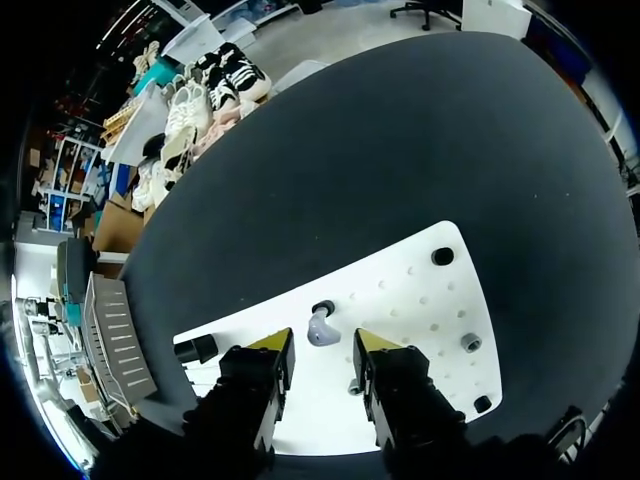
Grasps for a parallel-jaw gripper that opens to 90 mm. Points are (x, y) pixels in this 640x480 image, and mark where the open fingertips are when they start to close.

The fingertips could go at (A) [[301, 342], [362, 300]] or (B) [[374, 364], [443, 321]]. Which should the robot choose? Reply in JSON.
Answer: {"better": "A", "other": "misses"}

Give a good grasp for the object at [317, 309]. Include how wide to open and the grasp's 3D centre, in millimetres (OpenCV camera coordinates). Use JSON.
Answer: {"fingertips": [[297, 342], [364, 295]], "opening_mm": 56, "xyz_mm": [3, 44, 127]}

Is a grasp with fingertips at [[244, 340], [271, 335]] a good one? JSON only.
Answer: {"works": false, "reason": "misses"}

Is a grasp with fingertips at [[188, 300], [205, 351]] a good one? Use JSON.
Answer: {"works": false, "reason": "misses"}

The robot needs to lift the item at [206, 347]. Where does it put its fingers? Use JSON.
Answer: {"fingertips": [[196, 329], [233, 352]]}

